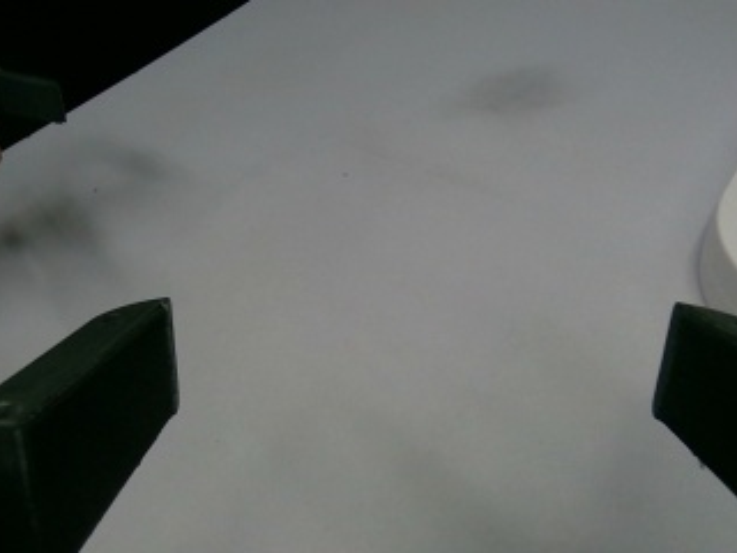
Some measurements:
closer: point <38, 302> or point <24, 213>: Point <38, 302>
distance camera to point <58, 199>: 39.1 centimetres
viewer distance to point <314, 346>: 22.3 centimetres
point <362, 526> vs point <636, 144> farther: Point <636, 144>
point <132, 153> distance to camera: 40.7 centimetres
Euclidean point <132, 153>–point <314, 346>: 28.3 centimetres
